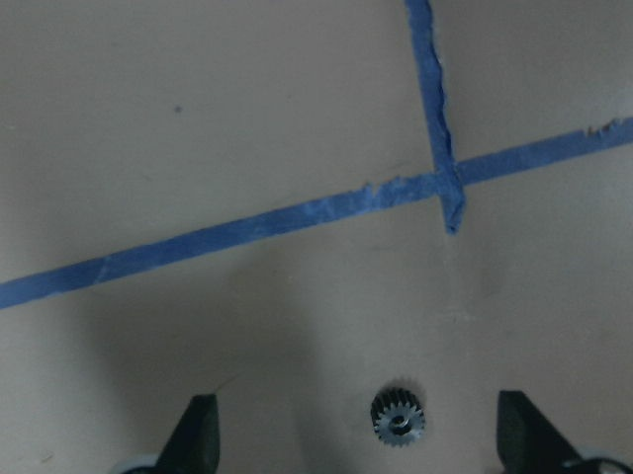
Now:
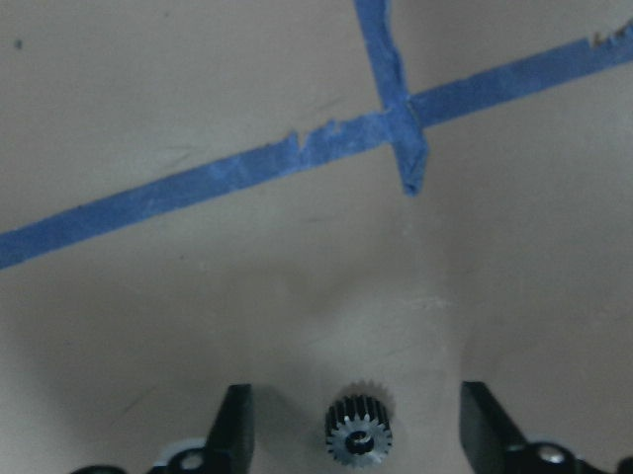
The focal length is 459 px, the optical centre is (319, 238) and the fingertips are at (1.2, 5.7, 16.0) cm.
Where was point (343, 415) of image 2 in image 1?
[388, 402]
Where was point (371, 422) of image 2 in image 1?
[410, 408]
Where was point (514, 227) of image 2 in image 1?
[525, 262]
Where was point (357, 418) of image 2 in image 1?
[400, 404]
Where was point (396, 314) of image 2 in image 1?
[432, 325]
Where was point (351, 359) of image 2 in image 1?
[395, 359]
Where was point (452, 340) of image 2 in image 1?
[474, 347]
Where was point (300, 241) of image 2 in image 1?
[365, 264]
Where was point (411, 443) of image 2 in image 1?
[438, 430]
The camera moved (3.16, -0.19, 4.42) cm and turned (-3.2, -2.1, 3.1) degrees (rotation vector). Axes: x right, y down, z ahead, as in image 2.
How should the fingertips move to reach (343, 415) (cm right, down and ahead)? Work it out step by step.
In image 1: (388, 402)
Lens distortion: small
With the camera's turn undone = (388, 402) rotated by (3.2, 2.1, -3.1) degrees = (412, 370)
Parallax in x = 412 - 343 = 69 px
Pixels from centre = 412 - 319 = 93 px
Depth = (focal length * move right - pixels from centre * move ahead) / parallax = (459 * 3.16 - 93 * 4.42) / 69 = (1450.44 - 411.06) / 69 = 1039.38 / 69 = 15.1 cm
Right of the camera = (x - centre x) * depth / focal length = (343 - 319) * 15.1 / 459 = 0.8 cm
Down from the camera = (y - centre y) * depth / focal length = (415 - 238) * 15.1 / 459 = 5.8 cm
From the fingertips = (right, down, depth) - fingertips = (0.8, 5.8, 15.1) - (1.2, 5.7, 16.0) = (-0.4, 0.1, -0.9) cm
Between the fingers? yes
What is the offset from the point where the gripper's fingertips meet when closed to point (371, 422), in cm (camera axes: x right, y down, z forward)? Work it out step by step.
In image 1: (410, 408)
Lens distortion: small
With the camera's turn undone = (410, 408) rotated by (3.2, 2.1, -3.1) degrees = (434, 375)
Parallax in x = 434 - 371 = 63 px
Pixels from centre = 434 - 319 = 115 px
Depth = (focal length * move right - pixels from centre * move ahead) / parallax = (459 * 3.16 - 115 * 4.42) / 63 = (1450.44 - 508.3) / 63 = 942.14 / 63 = 15.0 cm
Right of the camera = (x - centre x) * depth / focal length = (371 - 319) * 15.0 / 459 = 1.7 cm
Down from the camera = (y - centre y) * depth / focal length = (422 - 238) * 15.0 / 459 = 6.0 cm
From the fingertips = (right, down, depth) - fingertips = (1.7, 6.0, 15.0) - (1.2, 5.7, 16.0) = (0.5, 0.3, -1.0) cm
Between the fingers? yes
